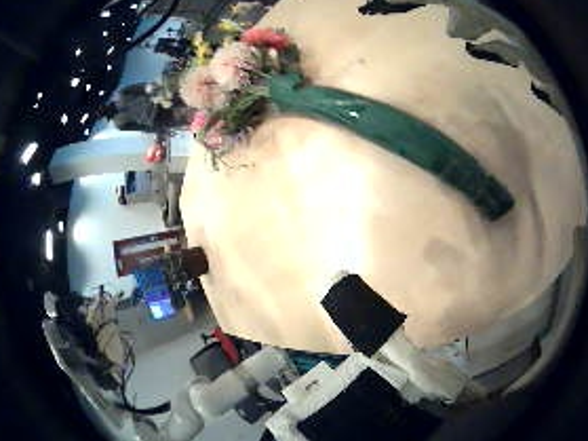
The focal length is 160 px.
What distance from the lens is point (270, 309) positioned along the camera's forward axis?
320 millimetres

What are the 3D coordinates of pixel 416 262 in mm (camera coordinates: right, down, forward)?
(125, 44, 134)

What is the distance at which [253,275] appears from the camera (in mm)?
340

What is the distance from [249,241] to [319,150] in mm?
229

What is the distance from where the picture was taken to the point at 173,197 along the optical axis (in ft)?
9.456

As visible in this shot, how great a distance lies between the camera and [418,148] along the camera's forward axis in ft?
0.311

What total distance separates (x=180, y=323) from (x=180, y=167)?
268.0 centimetres

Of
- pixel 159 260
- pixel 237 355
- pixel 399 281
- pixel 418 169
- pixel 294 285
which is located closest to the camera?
pixel 418 169

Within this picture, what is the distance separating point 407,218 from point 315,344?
0.270 m

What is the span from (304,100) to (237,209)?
0.268 meters

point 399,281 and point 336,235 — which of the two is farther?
point 336,235

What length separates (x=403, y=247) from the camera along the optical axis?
14.2 cm

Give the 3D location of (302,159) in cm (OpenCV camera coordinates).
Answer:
(1.1, -8.4, 21.1)

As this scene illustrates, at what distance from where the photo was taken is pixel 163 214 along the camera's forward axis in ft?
10.958

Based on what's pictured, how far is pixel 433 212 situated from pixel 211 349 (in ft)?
8.578

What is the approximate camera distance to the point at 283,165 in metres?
0.235

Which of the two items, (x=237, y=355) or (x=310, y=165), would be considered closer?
(x=310, y=165)

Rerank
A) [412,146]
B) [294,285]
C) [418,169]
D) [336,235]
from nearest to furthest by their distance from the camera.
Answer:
[412,146]
[418,169]
[336,235]
[294,285]

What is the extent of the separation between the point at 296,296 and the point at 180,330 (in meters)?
2.922

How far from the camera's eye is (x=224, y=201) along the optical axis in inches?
15.12

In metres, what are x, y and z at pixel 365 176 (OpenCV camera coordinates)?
(0.078, -0.048, 0.159)

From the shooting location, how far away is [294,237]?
0.794 feet

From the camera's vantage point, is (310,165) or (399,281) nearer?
(399,281)
